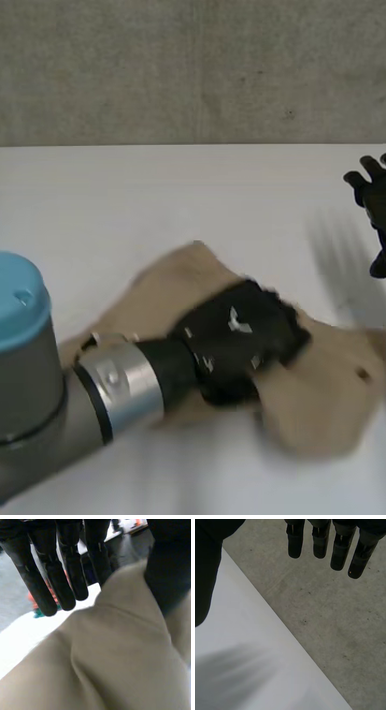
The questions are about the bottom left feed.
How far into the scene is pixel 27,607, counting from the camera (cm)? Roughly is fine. 81 cm.
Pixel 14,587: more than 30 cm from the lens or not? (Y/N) Y.
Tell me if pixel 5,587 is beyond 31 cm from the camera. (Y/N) Y.
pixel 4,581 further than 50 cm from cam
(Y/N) Y.
